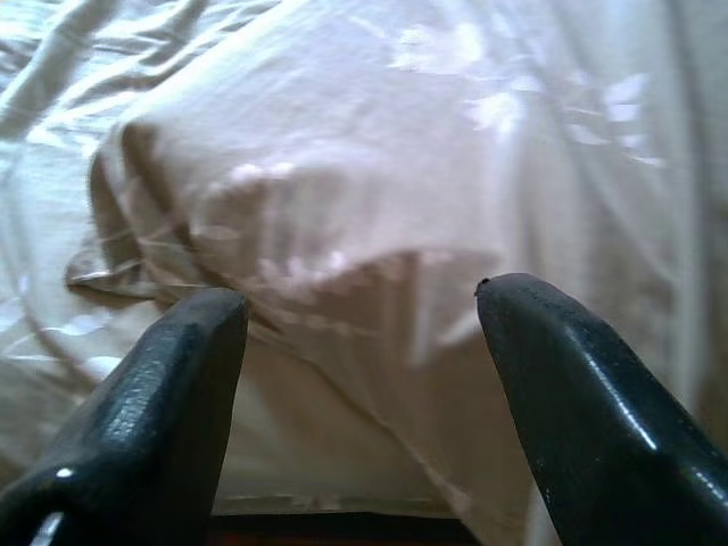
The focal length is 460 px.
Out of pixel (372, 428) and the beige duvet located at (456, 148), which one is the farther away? Pixel (372, 428)
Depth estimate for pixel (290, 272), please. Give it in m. ~0.227 meters
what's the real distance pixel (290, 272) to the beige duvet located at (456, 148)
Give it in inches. ~3.9 inches
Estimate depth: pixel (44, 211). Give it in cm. ~35.7 centimeters
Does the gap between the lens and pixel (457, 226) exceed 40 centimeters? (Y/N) N
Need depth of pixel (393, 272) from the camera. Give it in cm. ~19.9 centimeters
